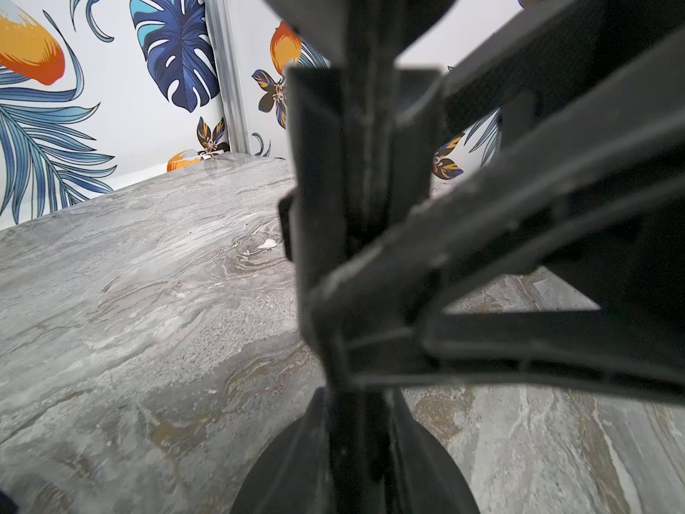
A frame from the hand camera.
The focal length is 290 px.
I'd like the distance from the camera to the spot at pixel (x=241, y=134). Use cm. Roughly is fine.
~69 cm.
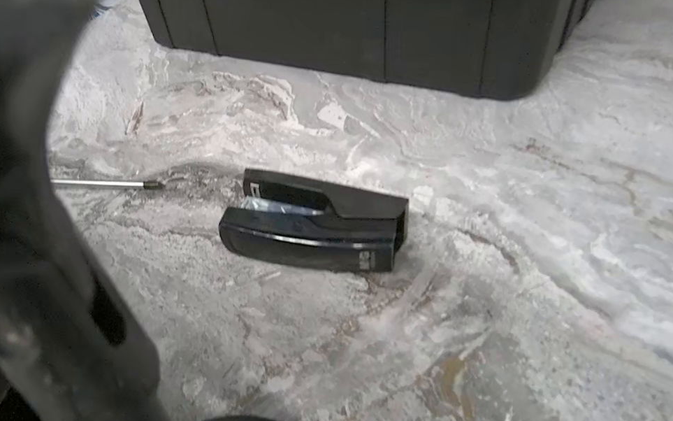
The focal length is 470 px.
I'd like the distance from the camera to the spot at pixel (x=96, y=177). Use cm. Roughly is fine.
~38 cm.
